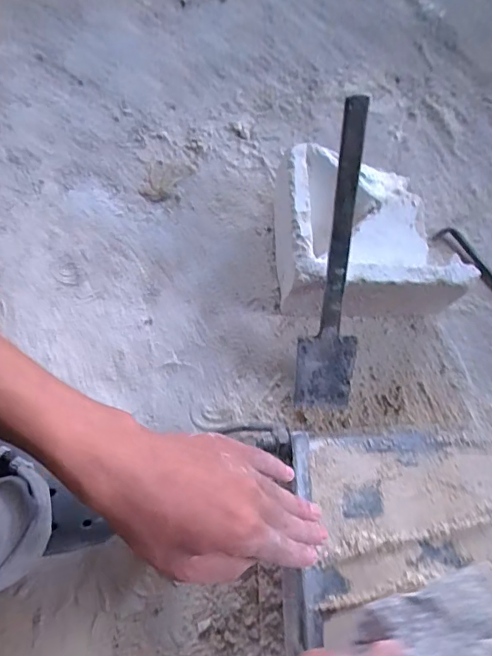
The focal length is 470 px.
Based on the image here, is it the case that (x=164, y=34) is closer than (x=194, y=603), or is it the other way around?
(x=194, y=603)

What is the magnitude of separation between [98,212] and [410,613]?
523 mm

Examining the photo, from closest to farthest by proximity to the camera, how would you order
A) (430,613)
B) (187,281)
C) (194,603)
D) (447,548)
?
(430,613)
(447,548)
(194,603)
(187,281)

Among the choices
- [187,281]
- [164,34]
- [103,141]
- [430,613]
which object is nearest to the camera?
[430,613]

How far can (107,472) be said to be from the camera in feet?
0.862

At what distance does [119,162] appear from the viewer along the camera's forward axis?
616mm

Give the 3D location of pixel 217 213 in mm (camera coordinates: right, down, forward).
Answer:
(-37, -148, 609)

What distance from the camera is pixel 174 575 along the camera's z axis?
0.278m

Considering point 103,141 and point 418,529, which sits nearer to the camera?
point 418,529

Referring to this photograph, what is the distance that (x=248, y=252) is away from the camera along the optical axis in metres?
0.590

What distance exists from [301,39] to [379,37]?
0.127 metres

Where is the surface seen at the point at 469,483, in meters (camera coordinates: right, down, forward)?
(0.193, 0.134, 0.409)

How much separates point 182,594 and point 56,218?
0.447m

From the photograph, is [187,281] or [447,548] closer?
[447,548]

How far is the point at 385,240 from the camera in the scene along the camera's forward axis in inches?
20.86

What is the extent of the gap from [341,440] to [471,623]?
0.156 meters

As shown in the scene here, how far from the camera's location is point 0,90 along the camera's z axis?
2.065 ft

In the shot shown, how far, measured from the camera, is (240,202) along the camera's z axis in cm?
61.8

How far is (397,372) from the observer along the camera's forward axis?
0.570 m

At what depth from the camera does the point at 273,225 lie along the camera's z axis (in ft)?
1.994

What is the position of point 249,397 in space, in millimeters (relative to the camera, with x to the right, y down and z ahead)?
(4, 80, 545)

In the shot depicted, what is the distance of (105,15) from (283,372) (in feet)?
1.888

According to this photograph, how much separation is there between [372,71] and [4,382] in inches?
27.95
